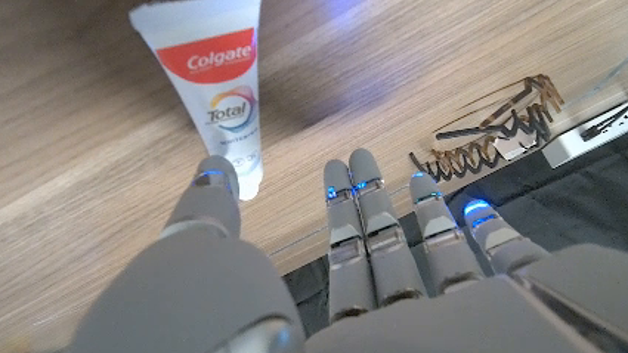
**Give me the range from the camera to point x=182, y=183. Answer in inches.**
7.9

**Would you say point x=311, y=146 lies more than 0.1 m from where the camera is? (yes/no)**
yes

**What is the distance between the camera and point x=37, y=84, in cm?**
11.1

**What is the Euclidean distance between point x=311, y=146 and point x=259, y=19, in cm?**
11.3

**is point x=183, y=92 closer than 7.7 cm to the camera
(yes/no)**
no

